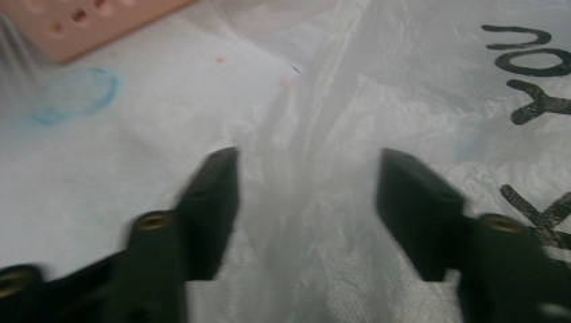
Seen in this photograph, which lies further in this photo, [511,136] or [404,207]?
[511,136]

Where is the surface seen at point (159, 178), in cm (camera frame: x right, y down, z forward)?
(-5.8, 0.8, 13.5)

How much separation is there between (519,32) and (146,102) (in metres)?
0.215

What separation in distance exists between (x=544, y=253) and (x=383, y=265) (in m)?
0.056

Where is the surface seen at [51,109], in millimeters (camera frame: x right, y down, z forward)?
(-131, -29, 164)

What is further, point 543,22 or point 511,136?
point 543,22

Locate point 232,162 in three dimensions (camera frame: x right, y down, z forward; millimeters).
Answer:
(-16, 0, 91)

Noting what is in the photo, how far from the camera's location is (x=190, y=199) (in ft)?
0.228

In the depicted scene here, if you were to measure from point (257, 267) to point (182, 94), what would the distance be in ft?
0.340

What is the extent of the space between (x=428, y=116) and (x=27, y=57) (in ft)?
0.811

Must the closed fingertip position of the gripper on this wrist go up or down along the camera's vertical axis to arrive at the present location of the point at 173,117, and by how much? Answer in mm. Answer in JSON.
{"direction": "up", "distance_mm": 29}

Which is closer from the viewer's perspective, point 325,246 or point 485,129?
point 325,246

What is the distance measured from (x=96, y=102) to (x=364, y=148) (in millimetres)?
149

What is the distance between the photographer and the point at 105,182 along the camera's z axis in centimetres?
13.6

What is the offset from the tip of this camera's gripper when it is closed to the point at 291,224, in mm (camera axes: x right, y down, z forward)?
(-6, 19, 6)

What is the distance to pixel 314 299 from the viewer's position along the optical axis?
10.3 centimetres

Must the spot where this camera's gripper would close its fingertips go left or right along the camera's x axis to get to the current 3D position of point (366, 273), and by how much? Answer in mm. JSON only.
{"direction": "right", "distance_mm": 21}

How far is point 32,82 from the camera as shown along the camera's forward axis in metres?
0.177

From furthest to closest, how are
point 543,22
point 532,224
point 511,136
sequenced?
1. point 543,22
2. point 511,136
3. point 532,224

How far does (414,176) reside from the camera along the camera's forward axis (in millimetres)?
78

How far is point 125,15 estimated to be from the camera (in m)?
0.187

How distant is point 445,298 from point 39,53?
26.4cm

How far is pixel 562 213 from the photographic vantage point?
0.366 feet

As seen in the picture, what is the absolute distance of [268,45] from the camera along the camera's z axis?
0.179 metres

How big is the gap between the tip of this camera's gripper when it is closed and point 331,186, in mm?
18

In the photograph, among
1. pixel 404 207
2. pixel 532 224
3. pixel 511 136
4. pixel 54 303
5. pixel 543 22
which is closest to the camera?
pixel 54 303

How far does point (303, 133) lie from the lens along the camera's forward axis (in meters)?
0.141
